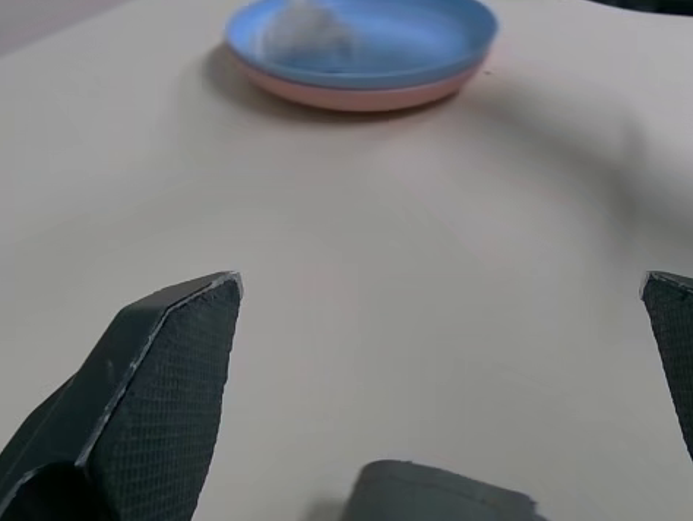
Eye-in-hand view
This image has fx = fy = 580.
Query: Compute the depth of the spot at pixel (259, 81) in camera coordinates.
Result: 37.2 centimeters.
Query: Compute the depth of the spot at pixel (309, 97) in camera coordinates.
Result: 35.6 centimeters.
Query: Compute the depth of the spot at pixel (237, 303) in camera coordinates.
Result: 10.2 centimeters.
